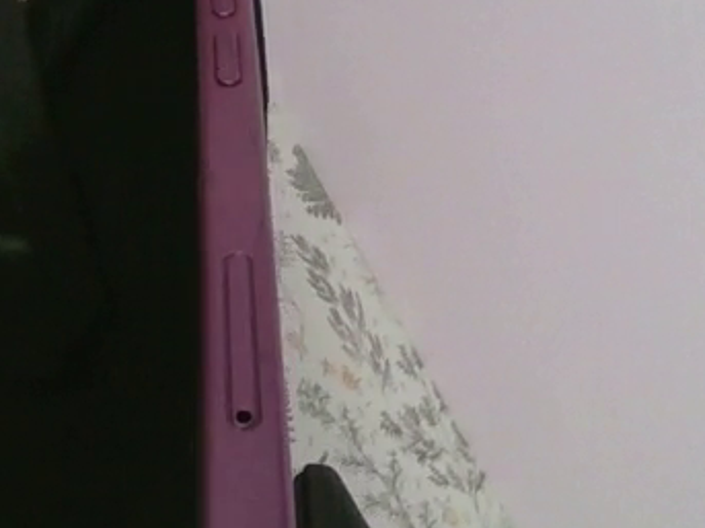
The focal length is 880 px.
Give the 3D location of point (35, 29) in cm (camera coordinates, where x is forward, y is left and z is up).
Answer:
(11.2, 4.2, 3.1)

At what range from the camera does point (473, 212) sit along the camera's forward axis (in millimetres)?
524

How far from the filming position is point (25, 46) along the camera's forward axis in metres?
0.102

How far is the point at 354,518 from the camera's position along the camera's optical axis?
81mm

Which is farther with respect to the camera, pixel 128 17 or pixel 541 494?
pixel 541 494

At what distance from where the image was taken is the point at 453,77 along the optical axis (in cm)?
51.3

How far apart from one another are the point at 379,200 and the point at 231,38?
0.447 metres

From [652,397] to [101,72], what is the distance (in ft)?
1.402

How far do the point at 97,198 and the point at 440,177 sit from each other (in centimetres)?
42.8

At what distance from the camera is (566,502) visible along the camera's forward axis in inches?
20.94

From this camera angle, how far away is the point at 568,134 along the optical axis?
482mm

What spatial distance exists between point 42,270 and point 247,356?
3.7cm

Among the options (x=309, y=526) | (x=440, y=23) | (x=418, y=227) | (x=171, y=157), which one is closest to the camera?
(x=309, y=526)

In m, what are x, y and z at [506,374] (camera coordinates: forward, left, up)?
(0.536, -0.088, -0.064)

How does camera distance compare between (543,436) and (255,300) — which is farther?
(543,436)

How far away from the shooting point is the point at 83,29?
0.382ft

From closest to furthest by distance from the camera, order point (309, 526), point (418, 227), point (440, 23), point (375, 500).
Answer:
point (309, 526) → point (375, 500) → point (440, 23) → point (418, 227)

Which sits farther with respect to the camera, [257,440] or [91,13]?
[91,13]

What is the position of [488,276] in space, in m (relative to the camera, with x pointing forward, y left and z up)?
(0.529, -0.077, -0.006)

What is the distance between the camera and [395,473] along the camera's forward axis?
50.1 centimetres

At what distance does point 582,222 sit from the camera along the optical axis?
1.607 ft

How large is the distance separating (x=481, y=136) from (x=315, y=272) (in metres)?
0.125

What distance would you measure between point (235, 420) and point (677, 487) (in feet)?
1.512
